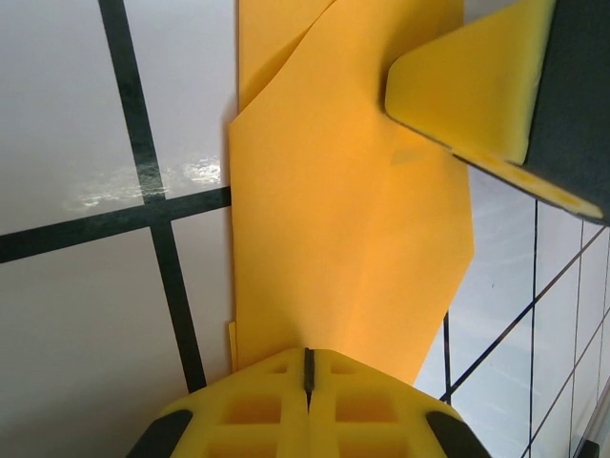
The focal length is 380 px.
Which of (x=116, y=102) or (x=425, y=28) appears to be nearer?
(x=116, y=102)

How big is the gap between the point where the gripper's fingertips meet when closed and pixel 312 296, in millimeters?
18

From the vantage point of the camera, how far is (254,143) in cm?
8.0

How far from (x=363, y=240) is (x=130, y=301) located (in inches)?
2.48

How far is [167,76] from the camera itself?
6.7 cm

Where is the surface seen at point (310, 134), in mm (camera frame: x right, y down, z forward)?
(2, -23, 89)

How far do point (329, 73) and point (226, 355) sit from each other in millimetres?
69

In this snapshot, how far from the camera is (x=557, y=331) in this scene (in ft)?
0.850

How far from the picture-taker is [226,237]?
7.8cm

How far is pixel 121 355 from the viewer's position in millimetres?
67

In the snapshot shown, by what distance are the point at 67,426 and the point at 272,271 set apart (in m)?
0.047

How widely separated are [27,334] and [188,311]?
0.086 feet

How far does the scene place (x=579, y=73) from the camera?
7.6 centimetres

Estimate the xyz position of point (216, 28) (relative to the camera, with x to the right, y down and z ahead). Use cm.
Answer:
(-1.7, -3.9, 7.2)

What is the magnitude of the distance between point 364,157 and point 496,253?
0.105 m

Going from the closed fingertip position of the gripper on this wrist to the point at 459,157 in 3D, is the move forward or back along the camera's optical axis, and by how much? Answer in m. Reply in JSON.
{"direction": "forward", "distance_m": 0.036}

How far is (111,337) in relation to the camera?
6.5cm

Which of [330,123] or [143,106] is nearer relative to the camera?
[143,106]

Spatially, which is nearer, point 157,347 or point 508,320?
point 157,347

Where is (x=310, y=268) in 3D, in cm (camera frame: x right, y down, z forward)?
(0.2, 0.9, 9.5)

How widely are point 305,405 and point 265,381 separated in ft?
0.039

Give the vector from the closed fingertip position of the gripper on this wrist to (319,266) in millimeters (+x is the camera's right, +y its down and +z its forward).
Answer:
(3, -25, 3)

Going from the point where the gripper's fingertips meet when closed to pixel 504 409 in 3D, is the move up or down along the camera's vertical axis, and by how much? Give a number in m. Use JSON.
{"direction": "down", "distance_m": 0.063}

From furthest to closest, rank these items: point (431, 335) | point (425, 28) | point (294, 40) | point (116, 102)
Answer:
point (431, 335) → point (425, 28) → point (294, 40) → point (116, 102)

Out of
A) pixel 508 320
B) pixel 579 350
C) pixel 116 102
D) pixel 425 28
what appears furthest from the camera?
pixel 579 350

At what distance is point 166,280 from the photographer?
7.1 cm

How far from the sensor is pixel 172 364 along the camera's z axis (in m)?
0.073
